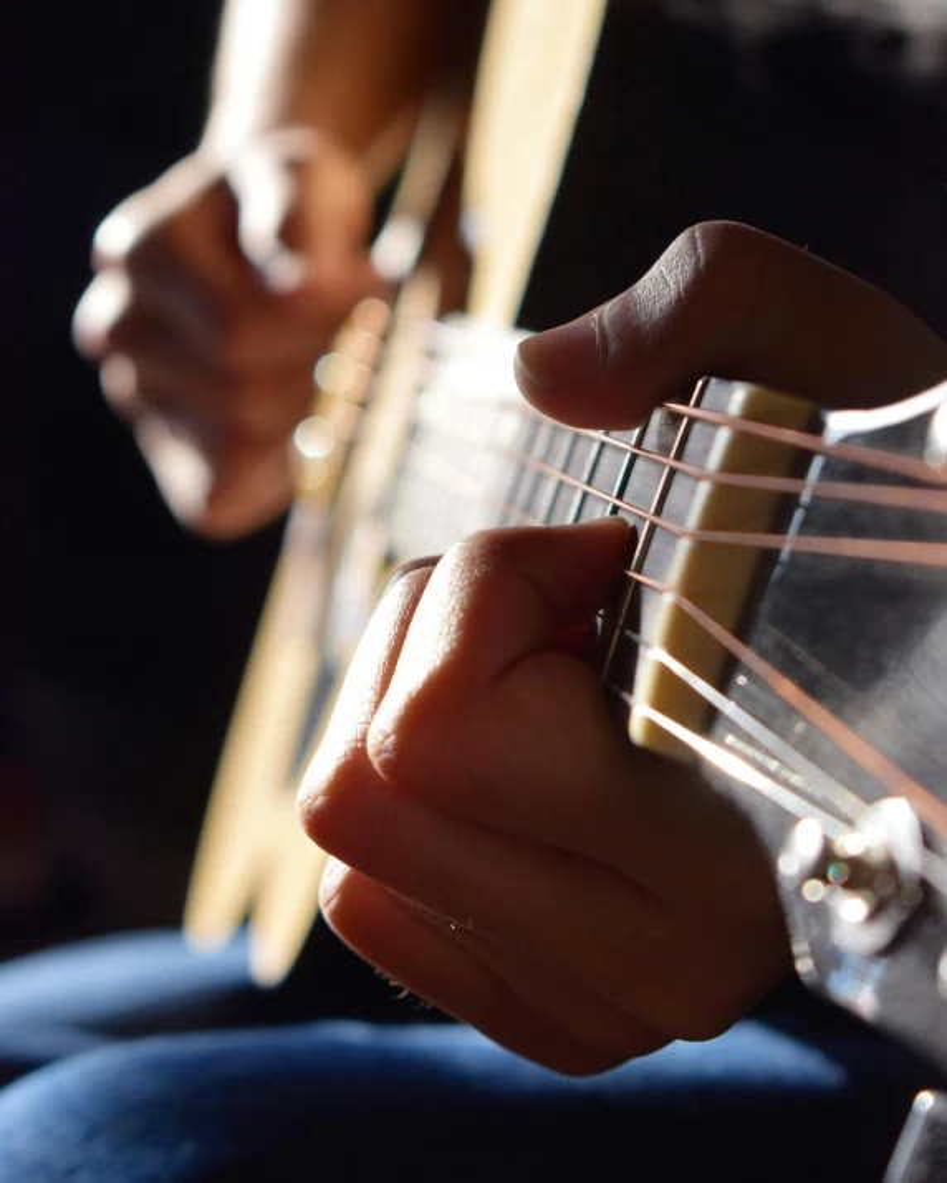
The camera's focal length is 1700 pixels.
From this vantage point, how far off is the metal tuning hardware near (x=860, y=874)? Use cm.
It's 17.1 centimeters away.
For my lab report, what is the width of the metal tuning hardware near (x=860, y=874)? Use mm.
15 millimeters or so.
